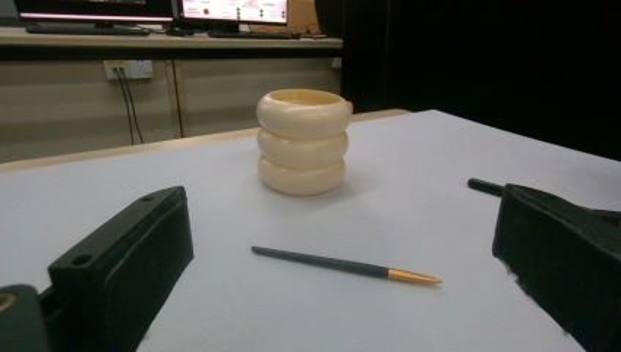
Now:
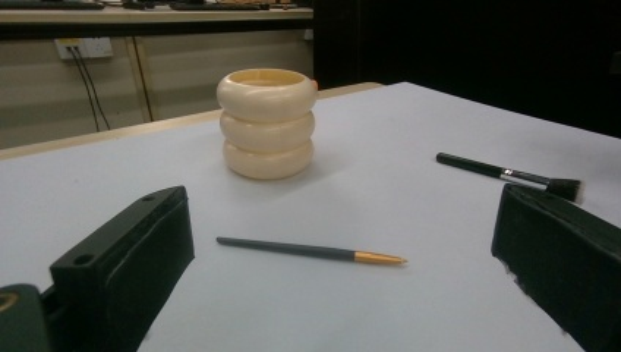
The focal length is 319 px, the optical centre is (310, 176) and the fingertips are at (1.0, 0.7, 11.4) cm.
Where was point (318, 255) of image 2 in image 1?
[351, 270]
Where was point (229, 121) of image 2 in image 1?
[266, 136]
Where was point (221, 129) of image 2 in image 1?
[258, 144]
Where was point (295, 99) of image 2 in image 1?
[331, 117]
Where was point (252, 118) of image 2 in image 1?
[289, 134]
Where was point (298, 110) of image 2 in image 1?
[333, 129]
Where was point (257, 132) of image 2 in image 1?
[292, 148]
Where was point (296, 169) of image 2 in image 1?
[328, 186]
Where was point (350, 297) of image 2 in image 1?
[384, 313]
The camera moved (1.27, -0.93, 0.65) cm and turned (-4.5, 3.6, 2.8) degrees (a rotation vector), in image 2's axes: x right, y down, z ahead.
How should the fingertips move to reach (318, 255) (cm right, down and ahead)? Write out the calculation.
Same point in image 1: (351, 270)
Lens distortion: small
Corrected for the turn = (351, 270) rotated by (4.5, -3.6, -2.8) degrees = (334, 241)
Disparity in x = 334 - 318 = 16 px
Pixels from centre = 334 - 310 = 24 px
Depth = (focal length * move right - pixels from centre * move ahead) / disparity = (319 * 1.27 - 24 * 0.65) / 16 = (405.13 - 15.6) / 16 = 389.53 / 16 = 24.3 cm
Right of the camera = (x - centre x) * depth / focal length = (318 - 310) * 24.3 / 319 = 0.6 cm
Down from the camera = (y - centre y) * depth / focal length = (255 - 176) * 24.3 / 319 = 6.0 cm
From the fingertips = (right, down, depth) - fingertips = (0.6, 6.0, 24.3) - (1.0, 0.7, 11.4) = (-0.4, 5.3, 12.9) cm
Would the fingertips close on that exact spot? no
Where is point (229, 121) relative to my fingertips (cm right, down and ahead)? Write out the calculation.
Same point in image 1: (266, 136)
Lens distortion: small, but the parallax is too slight for a reliable depth
Depth: about 31.7 cm
Right of the camera = (x - centre x) * depth / focal length = (229 - 310) * 31.7 / 319 = -8.0 cm
Down from the camera = (y - centre y) * depth / focal length = (121 - 176) * 31.7 / 319 = -5.5 cm
From the fingertips = (right, down, depth) - fingertips = (-8.0, -5.5, 31.7) - (1.0, 0.7, 11.4) = (-9.0, -6.2, 20.3) cm
Would the fingertips close on that exact spot? no
